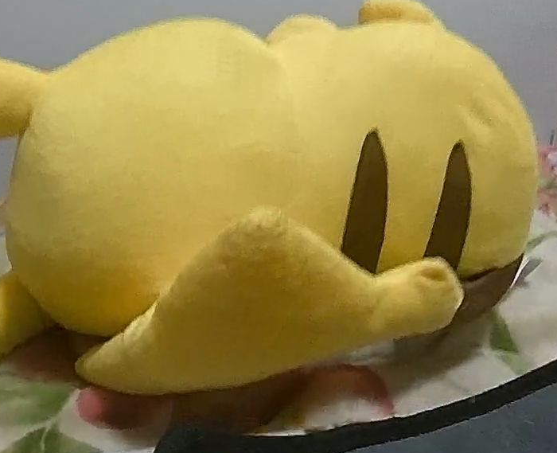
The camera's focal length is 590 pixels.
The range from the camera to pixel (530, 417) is 8.4 inches.
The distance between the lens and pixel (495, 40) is 61.9 inches.
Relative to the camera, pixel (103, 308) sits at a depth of 12.9 inches.
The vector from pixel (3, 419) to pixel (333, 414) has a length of 7.9 inches.
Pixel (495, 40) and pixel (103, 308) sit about 61.5 inches from each other.
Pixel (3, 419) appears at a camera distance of 12.4 inches.
